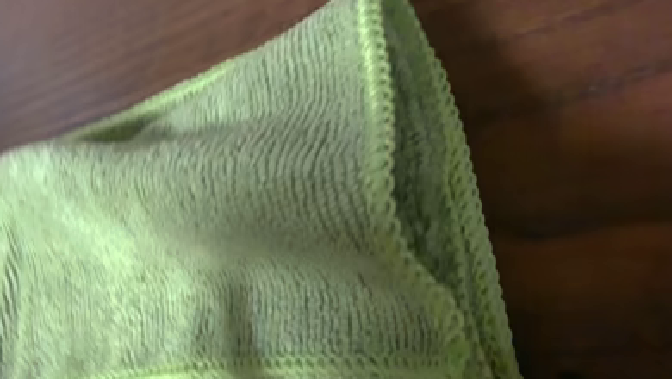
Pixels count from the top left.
- Do you think the surface at (595, 86) or the surface at (385, 240) is closer to the camera? Tell me briefly.
- The surface at (385, 240).
- depth of the surface at (631, 228)
Give it in inches. Tell me briefly.
- Around 4.1 inches.
- Please report the distance between the lens and the surface at (197, 195). Give it in inches. Tell me briefly.
- Depth: 4.3 inches.
